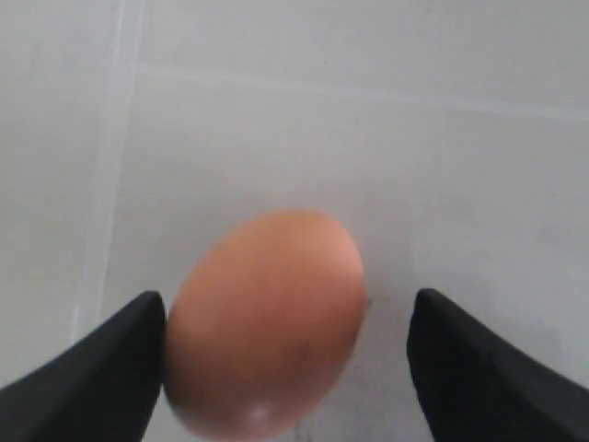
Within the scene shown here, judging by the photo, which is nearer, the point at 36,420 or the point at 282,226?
the point at 36,420

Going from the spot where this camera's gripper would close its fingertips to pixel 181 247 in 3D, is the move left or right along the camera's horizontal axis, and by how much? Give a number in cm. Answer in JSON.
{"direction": "left", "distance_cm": 3.8}

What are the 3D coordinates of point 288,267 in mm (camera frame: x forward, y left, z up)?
(106, 1, -15)

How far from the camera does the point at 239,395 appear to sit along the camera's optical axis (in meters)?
0.097

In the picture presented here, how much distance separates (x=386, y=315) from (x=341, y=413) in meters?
0.034

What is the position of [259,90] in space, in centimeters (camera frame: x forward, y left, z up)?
(15.2, 1.1, 3.8)

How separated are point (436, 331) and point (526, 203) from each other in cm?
5.7

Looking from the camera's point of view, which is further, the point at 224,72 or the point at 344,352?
the point at 224,72

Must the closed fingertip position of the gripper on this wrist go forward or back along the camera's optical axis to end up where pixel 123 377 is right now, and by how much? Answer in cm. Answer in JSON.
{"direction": "back", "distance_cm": 2.7}

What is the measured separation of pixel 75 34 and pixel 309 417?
0.508 feet

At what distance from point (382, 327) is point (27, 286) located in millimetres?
127

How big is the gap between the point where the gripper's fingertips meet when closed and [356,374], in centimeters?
3.7

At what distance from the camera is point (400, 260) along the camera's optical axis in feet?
0.463

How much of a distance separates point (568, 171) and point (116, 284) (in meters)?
0.149

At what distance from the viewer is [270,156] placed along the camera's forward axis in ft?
0.495

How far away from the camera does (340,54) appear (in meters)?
0.147

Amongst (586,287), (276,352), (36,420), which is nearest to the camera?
(36,420)

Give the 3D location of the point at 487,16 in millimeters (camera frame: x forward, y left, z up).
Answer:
(138, -59, 56)

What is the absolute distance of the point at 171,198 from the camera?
0.157 m

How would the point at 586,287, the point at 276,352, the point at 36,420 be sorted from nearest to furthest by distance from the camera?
1. the point at 36,420
2. the point at 276,352
3. the point at 586,287

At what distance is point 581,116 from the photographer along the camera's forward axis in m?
0.132

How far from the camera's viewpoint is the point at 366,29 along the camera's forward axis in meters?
0.146

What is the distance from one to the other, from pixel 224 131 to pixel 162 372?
0.080 m

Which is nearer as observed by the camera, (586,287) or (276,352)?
(276,352)

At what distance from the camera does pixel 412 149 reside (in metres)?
0.142

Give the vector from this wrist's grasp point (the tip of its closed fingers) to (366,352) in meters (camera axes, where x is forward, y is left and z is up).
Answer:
(0.022, -0.023, -0.015)

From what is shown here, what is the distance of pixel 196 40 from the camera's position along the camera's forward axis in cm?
15.7
